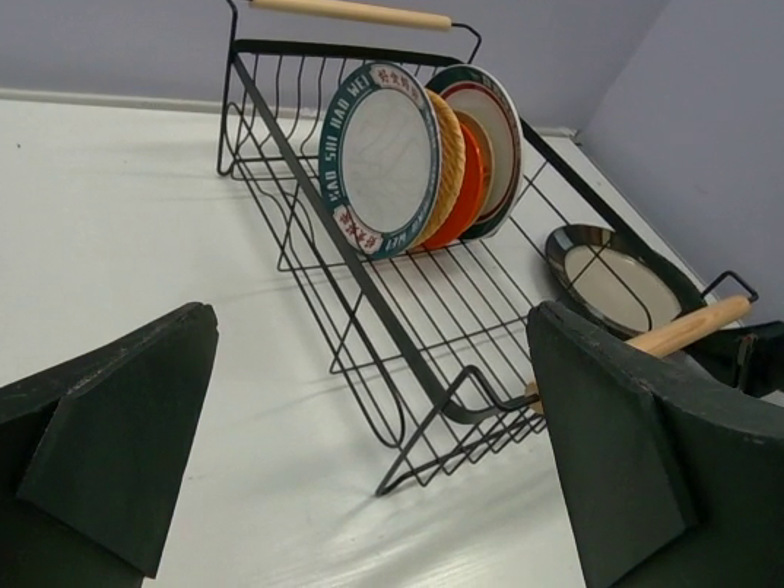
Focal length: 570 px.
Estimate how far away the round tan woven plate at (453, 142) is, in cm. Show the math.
True span ≈ 12.3 cm
Opposite edges: (438, 228), (447, 104)
Apparent span = √((447 - 438)² + (228 - 104)²) = 124 px
Depth = focal length × true span / apparent span = 570 × 12.3 / 124 = 56.5 cm
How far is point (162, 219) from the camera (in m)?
0.56
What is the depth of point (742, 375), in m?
0.60
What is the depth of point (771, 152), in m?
0.81
